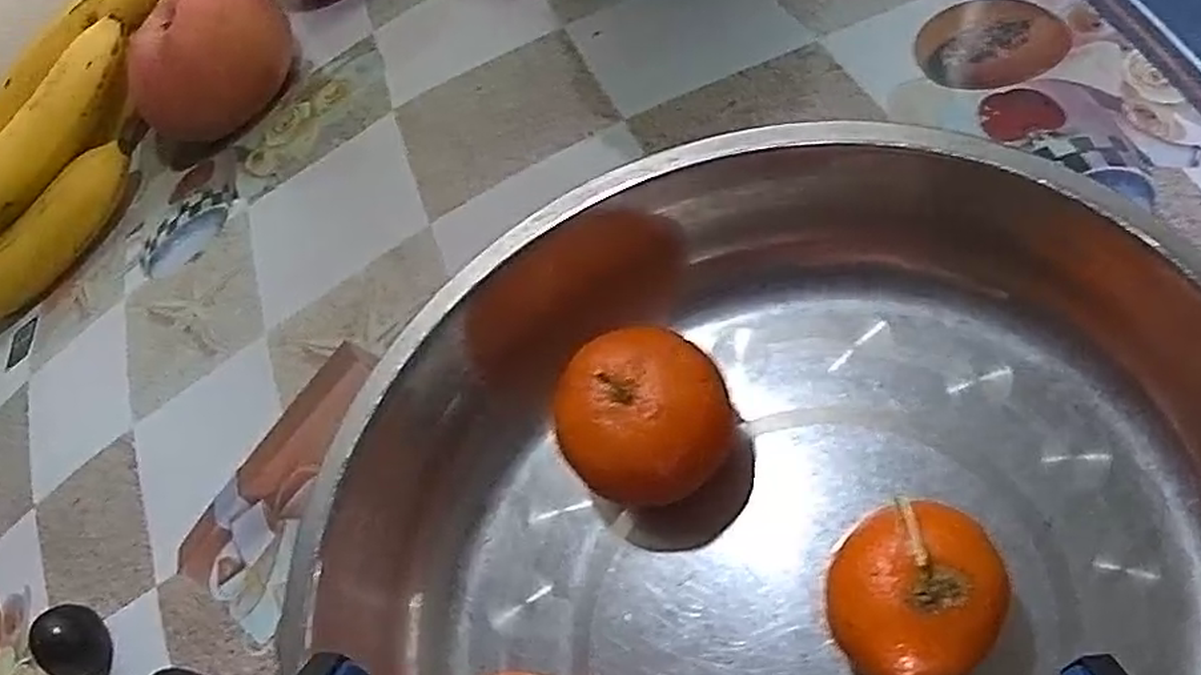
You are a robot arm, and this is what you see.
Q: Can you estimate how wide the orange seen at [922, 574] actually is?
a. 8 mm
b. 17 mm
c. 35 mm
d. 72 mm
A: c
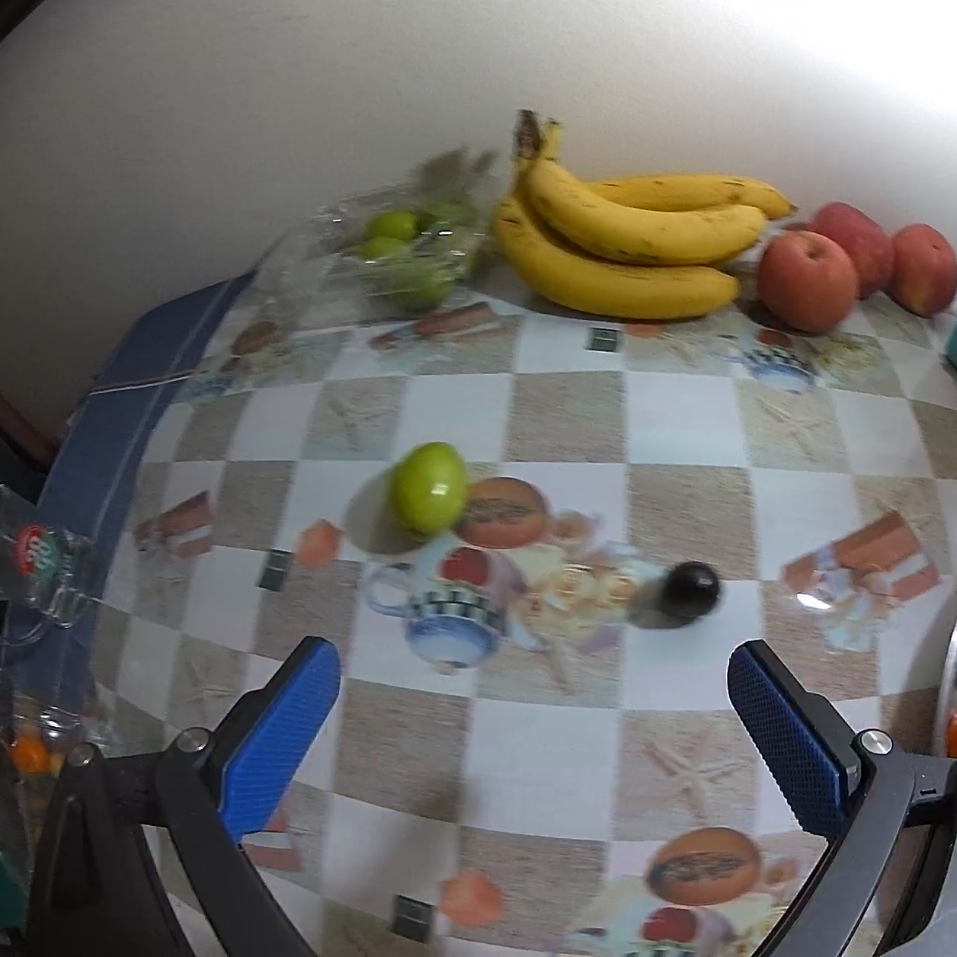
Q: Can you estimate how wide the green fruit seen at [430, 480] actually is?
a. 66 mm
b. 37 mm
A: b
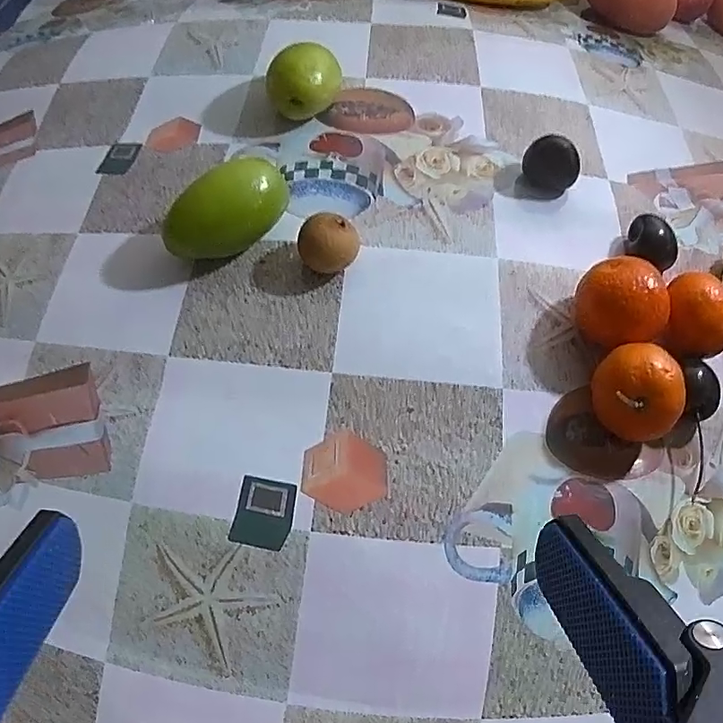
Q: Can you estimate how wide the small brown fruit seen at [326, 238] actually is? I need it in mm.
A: 25 mm
